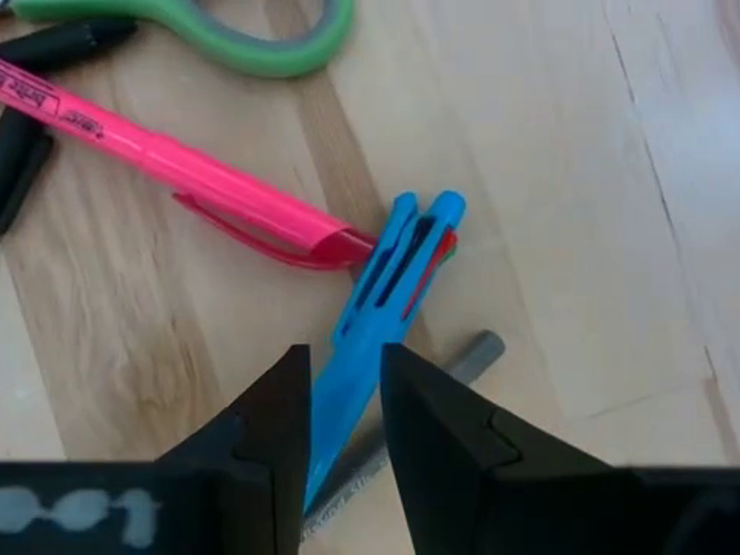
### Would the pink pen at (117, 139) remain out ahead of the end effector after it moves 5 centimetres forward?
Nope

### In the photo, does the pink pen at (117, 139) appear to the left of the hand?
Yep

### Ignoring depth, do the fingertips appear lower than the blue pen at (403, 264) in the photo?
Yep

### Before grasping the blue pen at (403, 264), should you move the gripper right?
Yep

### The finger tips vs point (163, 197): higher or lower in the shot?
Lower

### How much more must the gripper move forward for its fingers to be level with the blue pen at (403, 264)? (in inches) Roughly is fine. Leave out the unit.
1

